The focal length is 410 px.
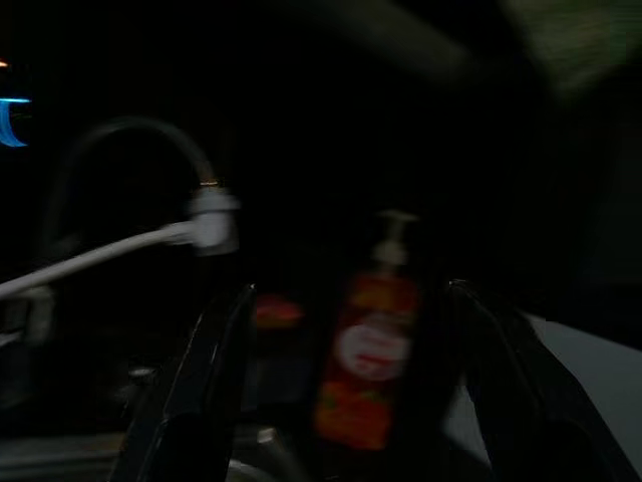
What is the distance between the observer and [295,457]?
1.447 feet

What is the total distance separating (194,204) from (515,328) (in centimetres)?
33.6

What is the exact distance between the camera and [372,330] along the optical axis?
0.46 meters

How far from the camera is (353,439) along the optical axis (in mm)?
453

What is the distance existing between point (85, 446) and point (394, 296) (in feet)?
1.13

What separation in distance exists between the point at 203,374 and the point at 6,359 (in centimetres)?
41.7

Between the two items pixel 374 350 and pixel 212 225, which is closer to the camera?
pixel 212 225

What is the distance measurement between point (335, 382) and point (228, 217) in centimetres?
22.8

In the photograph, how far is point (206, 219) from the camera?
0.36 metres

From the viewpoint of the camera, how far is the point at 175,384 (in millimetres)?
67

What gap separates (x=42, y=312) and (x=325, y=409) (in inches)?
12.02

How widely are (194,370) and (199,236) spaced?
0.976 feet

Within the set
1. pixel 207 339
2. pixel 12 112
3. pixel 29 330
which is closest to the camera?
pixel 207 339

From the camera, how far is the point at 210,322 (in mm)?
80

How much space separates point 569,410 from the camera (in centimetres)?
6.4

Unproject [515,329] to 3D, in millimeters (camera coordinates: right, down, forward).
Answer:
(38, 19, 79)

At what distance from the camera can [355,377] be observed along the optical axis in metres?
0.46

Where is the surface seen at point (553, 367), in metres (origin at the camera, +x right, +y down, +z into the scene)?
(0.041, 0.023, 0.071)

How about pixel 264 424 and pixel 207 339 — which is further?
pixel 264 424

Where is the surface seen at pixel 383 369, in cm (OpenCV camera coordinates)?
(7.0, 15.1, 45.4)

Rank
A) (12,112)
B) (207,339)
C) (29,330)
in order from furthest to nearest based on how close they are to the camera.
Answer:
(12,112)
(29,330)
(207,339)

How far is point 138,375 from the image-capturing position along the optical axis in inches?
18.47
